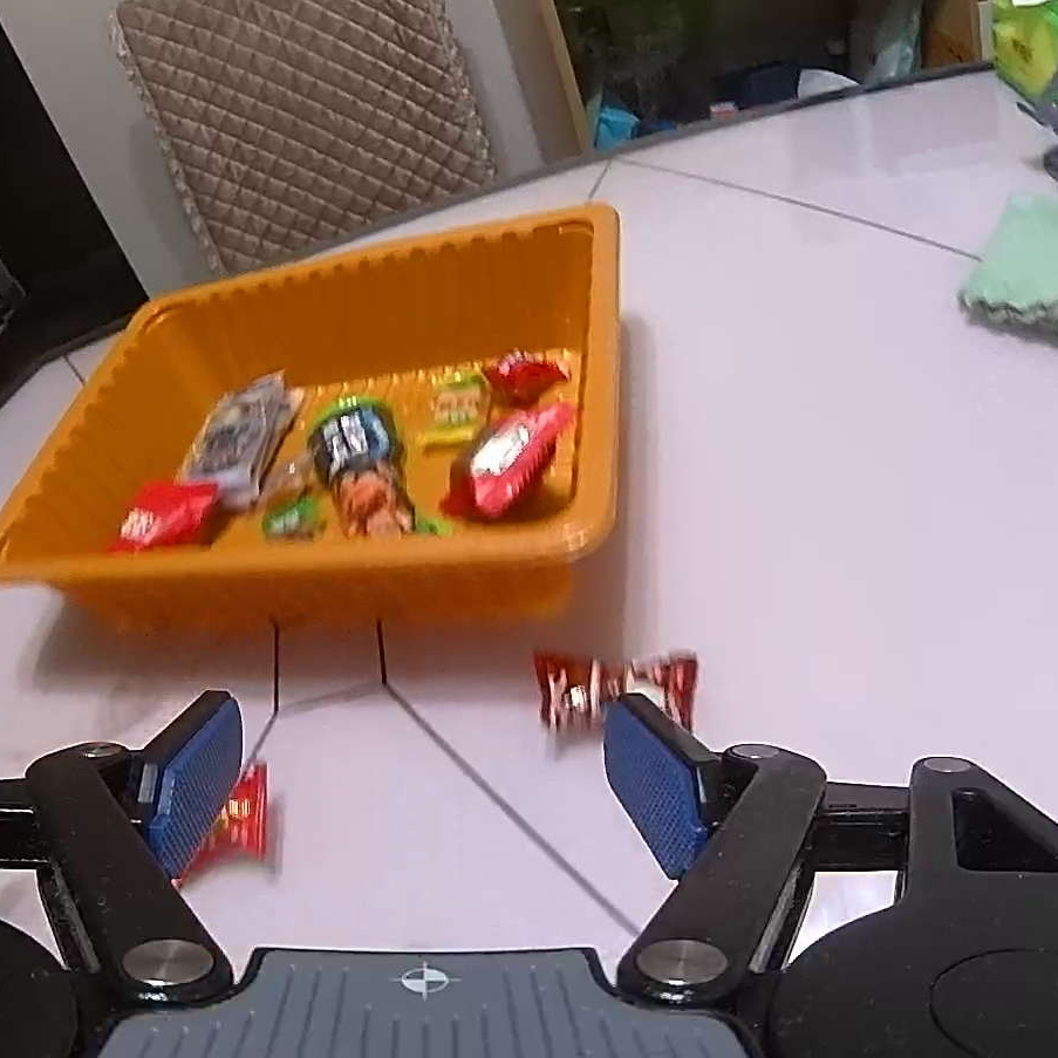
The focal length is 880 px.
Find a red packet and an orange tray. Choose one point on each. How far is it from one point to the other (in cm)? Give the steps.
Red packet: pixel (578, 686), depth ≈ 27.9 cm
Orange tray: pixel (532, 284), depth ≈ 41.6 cm
Offset across the image ≈ 16.6 cm
Depth offset = 41.6 − 27.9 = 13.7 cm
Straight-line distance = √(offset across the image² + depth offset²) = √(16.6² + 13.7²) = 21.5 cm
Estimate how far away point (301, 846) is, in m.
0.285
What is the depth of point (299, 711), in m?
0.329
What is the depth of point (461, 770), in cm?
28.9
